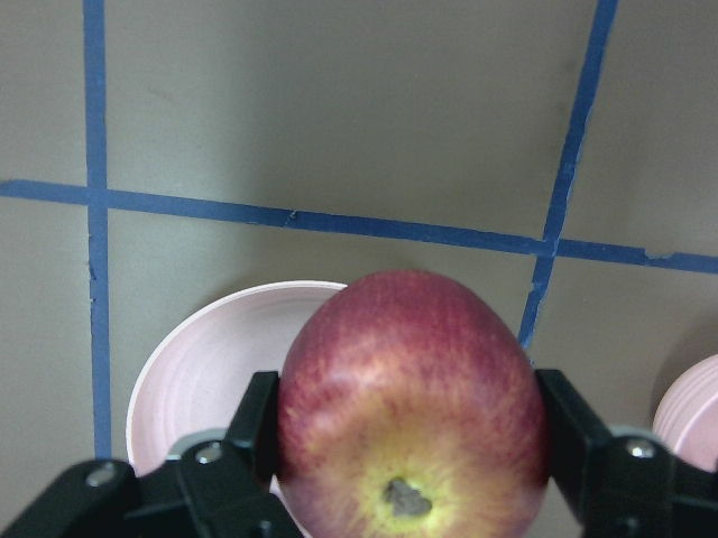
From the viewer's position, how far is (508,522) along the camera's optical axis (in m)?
0.123

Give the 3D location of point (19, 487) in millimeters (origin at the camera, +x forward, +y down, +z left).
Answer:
(321, 136, 214)

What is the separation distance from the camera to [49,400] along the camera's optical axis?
30.3 cm

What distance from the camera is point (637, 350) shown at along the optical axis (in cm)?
30.5

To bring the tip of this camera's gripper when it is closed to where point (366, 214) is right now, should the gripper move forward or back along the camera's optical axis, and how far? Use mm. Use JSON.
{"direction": "forward", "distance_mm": 117}

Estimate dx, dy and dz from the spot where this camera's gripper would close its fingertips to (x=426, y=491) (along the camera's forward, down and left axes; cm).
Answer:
(-3.8, 1.3, -0.2)

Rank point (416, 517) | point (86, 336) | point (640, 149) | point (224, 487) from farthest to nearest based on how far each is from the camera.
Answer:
point (86, 336) > point (640, 149) > point (416, 517) > point (224, 487)

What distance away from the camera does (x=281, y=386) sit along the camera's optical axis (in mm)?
140

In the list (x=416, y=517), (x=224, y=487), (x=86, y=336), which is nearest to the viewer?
(x=224, y=487)

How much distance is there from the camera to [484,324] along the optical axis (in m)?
0.137

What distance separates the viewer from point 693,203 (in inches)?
10.99

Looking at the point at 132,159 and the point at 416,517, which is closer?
the point at 416,517

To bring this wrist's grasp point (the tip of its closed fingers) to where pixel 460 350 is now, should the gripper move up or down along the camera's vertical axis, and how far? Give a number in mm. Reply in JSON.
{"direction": "up", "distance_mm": 19}

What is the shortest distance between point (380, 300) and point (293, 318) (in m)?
0.152

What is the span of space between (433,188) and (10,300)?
236 mm

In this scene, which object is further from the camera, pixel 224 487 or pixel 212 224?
pixel 212 224

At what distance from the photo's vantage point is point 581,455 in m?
0.116

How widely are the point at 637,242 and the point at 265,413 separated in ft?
0.778

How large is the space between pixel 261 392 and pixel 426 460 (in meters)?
0.045

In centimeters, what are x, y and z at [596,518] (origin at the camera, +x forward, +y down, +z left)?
(8.1, 3.9, -3.5)

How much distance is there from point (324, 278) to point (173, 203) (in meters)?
0.088

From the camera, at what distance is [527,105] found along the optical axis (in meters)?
0.262

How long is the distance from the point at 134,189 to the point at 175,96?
0.052 metres

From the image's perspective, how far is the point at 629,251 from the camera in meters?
0.286

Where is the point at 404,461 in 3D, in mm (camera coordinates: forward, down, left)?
(120, 45, -8)

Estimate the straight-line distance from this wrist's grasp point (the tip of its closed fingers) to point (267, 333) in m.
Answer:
0.143

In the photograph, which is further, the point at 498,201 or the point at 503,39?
the point at 498,201
